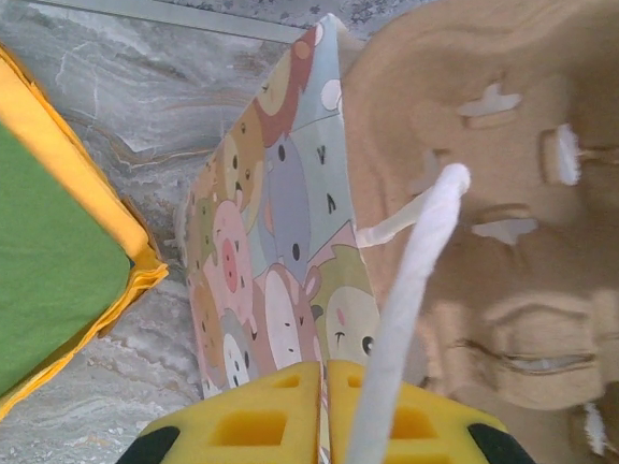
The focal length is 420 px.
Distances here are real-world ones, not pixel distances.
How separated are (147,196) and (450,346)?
289 millimetres

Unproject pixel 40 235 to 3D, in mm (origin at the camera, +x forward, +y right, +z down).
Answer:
(265, -169, 2)

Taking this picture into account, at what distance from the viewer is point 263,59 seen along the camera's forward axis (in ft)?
1.403

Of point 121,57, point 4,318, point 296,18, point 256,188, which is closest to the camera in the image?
point 256,188

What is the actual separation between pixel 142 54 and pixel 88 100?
0.066 m

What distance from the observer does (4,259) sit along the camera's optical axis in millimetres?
254

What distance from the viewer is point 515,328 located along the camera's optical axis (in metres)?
0.132

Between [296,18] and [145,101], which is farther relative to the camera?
[296,18]

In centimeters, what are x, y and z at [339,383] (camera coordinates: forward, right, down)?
(7.7, 0.5, 2.8)

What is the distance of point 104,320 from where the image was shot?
0.889 ft

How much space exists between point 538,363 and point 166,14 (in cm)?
41.8

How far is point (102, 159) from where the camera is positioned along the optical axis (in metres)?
0.342

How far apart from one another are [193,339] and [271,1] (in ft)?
1.119

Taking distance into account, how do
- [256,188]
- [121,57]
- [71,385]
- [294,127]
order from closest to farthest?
[294,127], [256,188], [71,385], [121,57]

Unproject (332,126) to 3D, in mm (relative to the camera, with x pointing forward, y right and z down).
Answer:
(120, 7, -30)

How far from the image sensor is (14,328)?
0.817 ft

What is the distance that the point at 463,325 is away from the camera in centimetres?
13.8

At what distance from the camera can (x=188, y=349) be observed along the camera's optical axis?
1.134 feet

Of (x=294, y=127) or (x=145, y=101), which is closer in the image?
(x=294, y=127)

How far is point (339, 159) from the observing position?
119mm

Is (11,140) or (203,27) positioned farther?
(203,27)

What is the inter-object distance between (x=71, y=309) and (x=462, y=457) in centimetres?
26.8

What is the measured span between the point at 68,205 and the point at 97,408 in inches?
5.94
